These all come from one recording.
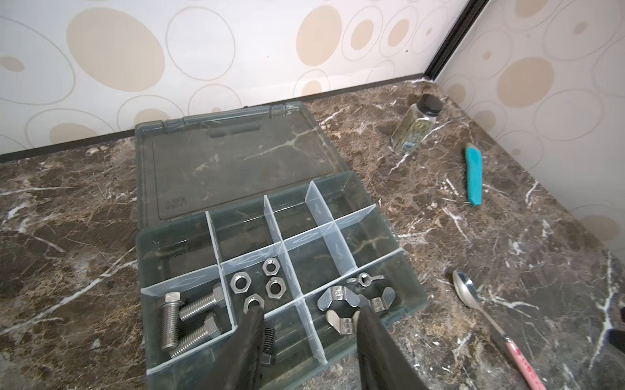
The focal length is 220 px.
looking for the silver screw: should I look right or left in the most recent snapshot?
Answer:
Left
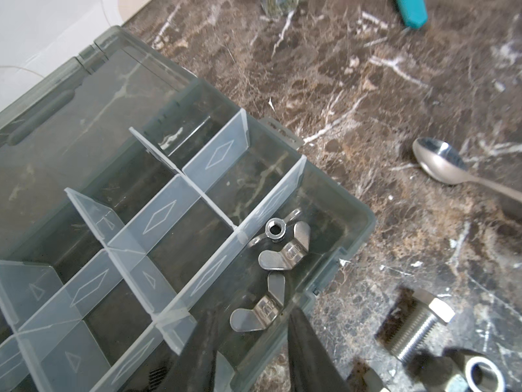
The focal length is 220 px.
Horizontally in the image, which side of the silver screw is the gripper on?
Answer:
Left
